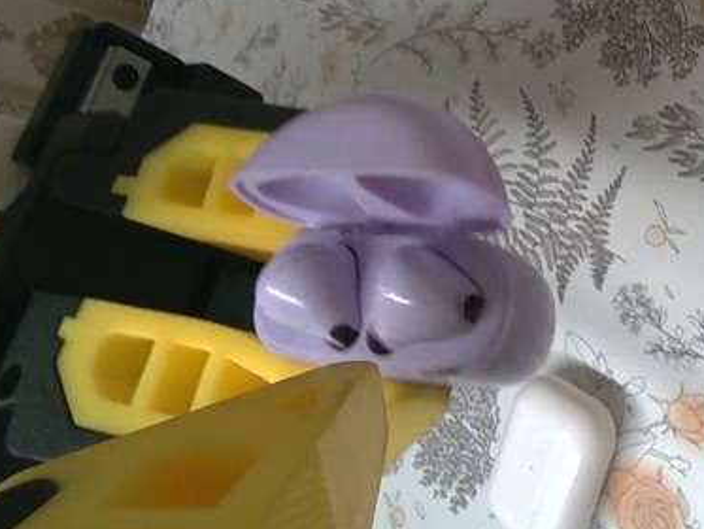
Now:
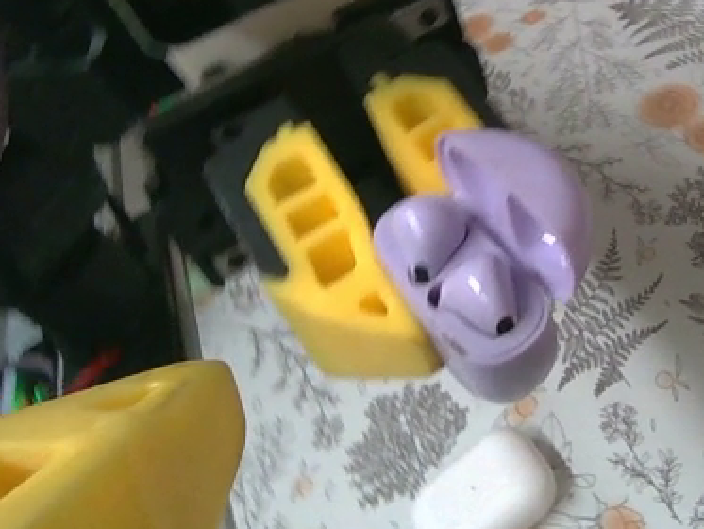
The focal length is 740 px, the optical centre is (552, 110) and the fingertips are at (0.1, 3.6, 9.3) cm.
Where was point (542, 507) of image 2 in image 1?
[607, 438]
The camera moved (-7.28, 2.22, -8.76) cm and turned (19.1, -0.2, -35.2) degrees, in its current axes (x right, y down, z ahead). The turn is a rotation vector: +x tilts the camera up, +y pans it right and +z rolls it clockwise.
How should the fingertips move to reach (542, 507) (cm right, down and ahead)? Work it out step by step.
Same point in image 1: (607, 438)
Lens distortion: small
Without the rotation = (607, 438) rotated by (-19.1, 0.2, 35.2) degrees = (289, 745)
Shift in x = 289 - 542 = -253 px
Pixels from centre = 289 - 552 = -263 px
Depth = (focal length * move right - pixels from centre * move ahead) / shift = (740 * (-7.28) - (-263) * (-8.76)) / (-253) = (-5387.2 - 2303.88) / (-253) = -7691.08 / (-253) = 30.4 cm
Right of the camera = (x - centre x) * depth / focal length = (542 - 552) * 30.4 / 740 = -0.4 cm
Down from the camera = (y - centre y) * depth / focal length = (507 - 110) * 30.4 / 740 = 16.3 cm
From the fingertips = (right, down, depth) - fingertips = (-0.4, 16.3, 30.4) - (0.1, 3.6, 9.3) = (-0.5, 12.7, 21.1) cm
Between the fingers? no
